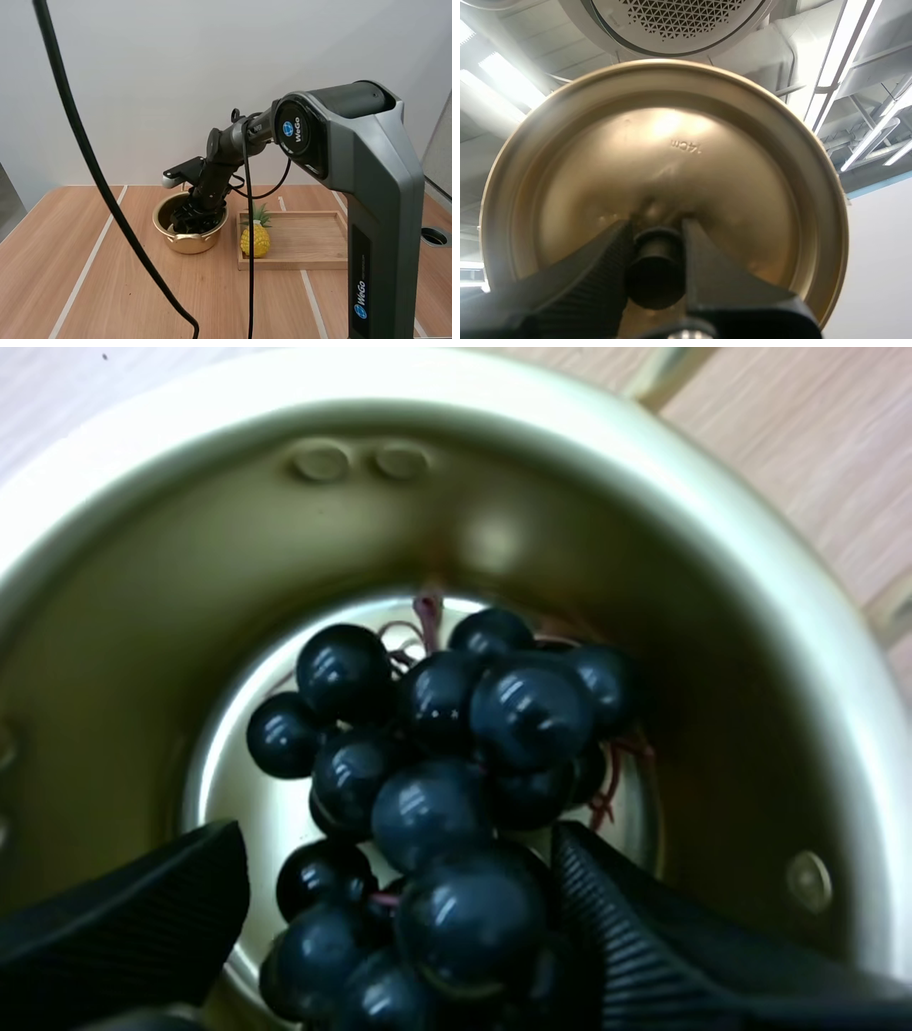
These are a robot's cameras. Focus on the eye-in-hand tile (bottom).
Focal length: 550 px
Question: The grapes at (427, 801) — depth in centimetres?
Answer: 9.3

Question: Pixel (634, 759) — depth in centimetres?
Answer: 14.0

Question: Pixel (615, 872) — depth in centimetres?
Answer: 8.8

